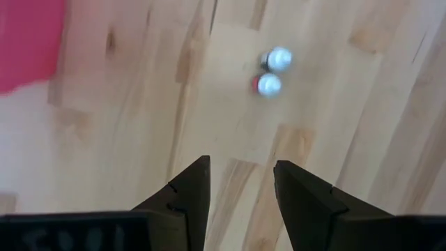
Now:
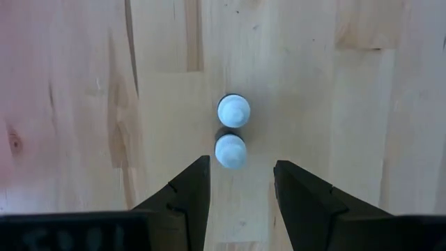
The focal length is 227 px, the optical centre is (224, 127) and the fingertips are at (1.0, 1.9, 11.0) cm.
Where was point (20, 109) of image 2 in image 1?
[123, 19]
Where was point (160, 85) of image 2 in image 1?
[227, 32]
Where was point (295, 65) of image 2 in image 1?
[319, 46]
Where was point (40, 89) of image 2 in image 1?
[142, 9]
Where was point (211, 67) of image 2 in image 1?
[265, 29]
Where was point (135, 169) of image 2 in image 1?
[190, 88]
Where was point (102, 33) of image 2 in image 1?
out of view
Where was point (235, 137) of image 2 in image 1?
[275, 76]
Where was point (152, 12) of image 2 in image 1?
out of view
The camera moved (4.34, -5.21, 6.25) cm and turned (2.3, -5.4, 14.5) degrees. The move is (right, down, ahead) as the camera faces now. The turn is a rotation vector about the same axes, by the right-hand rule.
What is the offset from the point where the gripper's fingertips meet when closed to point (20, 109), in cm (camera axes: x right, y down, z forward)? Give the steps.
Match in image 1: (123, 19)
Lens distortion: small
Corrected for the turn = (123, 19) rotated by (-2.3, 5.4, -14.5) degrees = (128, 58)
Parallax in x = 128 - 20 = 108 px
Pixels from centre = 128 - 224 = -96 px
Depth = (focal length * move right - pixels from centre * move ahead) / parallax = (227 * 4.34 - (-96) * 6.25) / 108 = (985.18 - (-600)) / 108 = 1585.18 / 108 = 14.7 cm
Right of the camera: about -13.5 cm
Down from the camera: about -1.2 cm
From the fingertips = (right, down, depth) - fingertips = (-13.5, -1.2, 14.7) - (1.0, 1.9, 11.0) = (-14.5, -3.1, 3.7) cm
Between the fingers? no
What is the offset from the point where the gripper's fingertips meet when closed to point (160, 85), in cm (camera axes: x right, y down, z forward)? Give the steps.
Match in image 1: (227, 32)
Lens distortion: small
Corrected for the turn = (227, 32) rotated by (-2.3, 5.4, -14.5) degrees = (226, 42)
Parallax in x = 226 - 160 = 66 px
Pixels from centre = 226 - 224 = 2 px
Depth = (focal length * move right - pixels from centre * move ahead) / parallax = (227 * 4.34 - 2 * 6.25) / 66 = (985.18 - 12.5) / 66 = 972.68 / 66 = 14.7 cm
Right of the camera = (x - centre x) * depth / focal length = (160 - 224) * 14.7 / 227 = -4.1 cm
Down from the camera = (y - centre y) * depth / focal length = (85 - 127) * 14.7 / 227 = -2.7 cm
From the fingertips = (right, down, depth) - fingertips = (-4.1, -2.7, 14.7) - (1.0, 1.9, 11.0) = (-5.1, -4.6, 3.7) cm
Between the fingers? no
